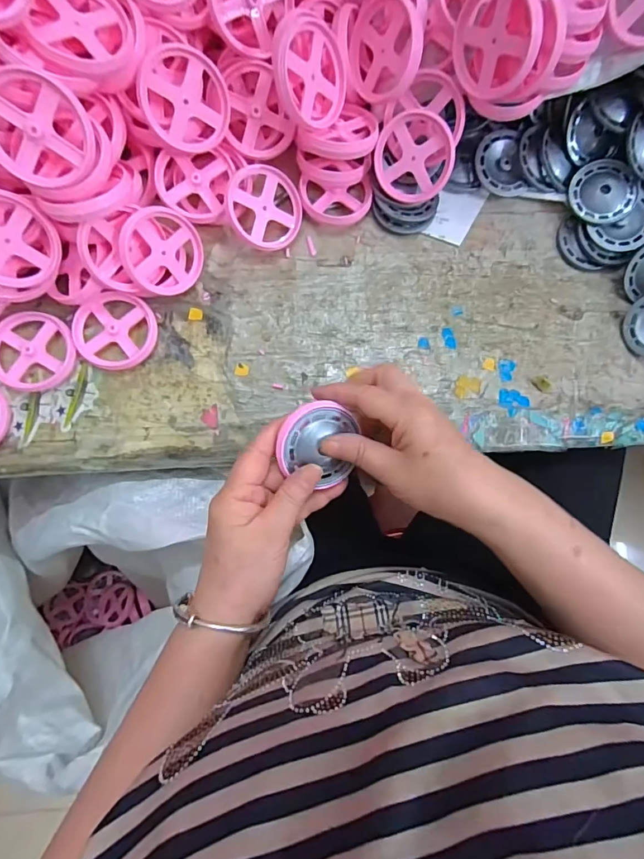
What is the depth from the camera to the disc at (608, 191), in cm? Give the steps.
Edge pixels: (567, 191), (640, 191)
Physical span across the line of sight ≈ 6.4 cm
Span in the image = 640 - 567 = 73 px
Focal length ≈ 440 px
Depth = focal length · physical span / span in the image = 440 · 6.4 / 73 = 38.6 cm
